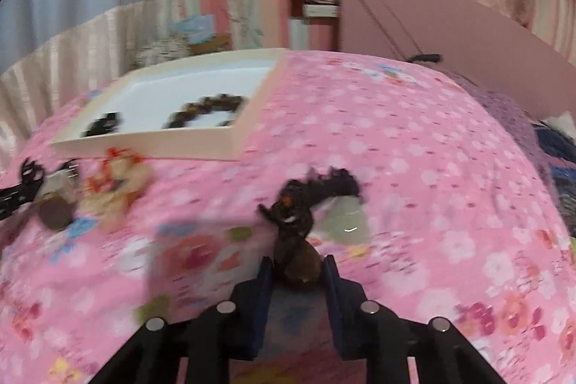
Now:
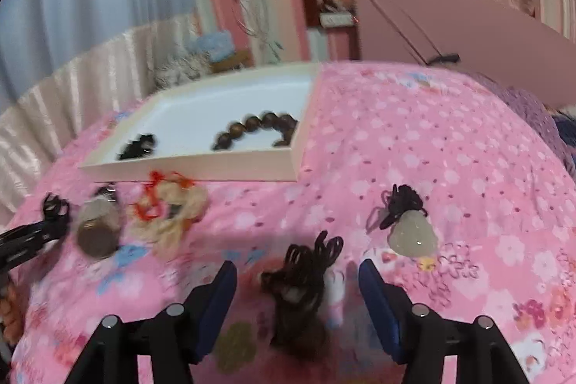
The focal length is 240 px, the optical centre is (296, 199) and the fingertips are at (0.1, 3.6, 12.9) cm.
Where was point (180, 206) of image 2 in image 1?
[125, 181]
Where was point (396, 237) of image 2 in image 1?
[324, 222]
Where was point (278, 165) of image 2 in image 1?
[219, 144]
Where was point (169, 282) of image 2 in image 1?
[108, 253]
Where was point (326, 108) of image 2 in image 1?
[282, 92]
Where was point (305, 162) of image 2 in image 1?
[249, 143]
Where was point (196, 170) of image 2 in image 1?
[147, 147]
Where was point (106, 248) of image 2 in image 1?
[63, 221]
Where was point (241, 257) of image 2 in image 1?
[173, 232]
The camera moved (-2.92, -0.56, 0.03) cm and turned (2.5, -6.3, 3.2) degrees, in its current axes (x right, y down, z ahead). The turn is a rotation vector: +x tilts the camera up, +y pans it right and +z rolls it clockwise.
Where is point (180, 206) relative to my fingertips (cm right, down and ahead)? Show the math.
Same point in image 1: (125, 181)
Lens distortion: too large to triangulate
Estimated depth ≈ 16.4 cm
Right of the camera ≈ -8.6 cm
Down from the camera ≈ 0.5 cm
Offset = (right, down, depth) − fingertips = (-8.6, 0.5, 16.4) − (0.1, 3.6, 12.9) = (-8.7, -3.1, 3.5) cm
Between the fingers? no
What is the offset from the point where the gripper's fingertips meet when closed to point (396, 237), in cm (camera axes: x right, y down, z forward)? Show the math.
Same point in image 1: (324, 222)
Lens distortion: too large to triangulate
Estimated depth ≈ 13.7 cm
Right of the camera ≈ 6.2 cm
Down from the camera ≈ 2.3 cm
Offset = (right, down, depth) − fingertips = (6.2, 2.3, 13.7) − (0.1, 3.6, 12.9) = (6.1, -1.3, 0.8) cm
Between the fingers? no
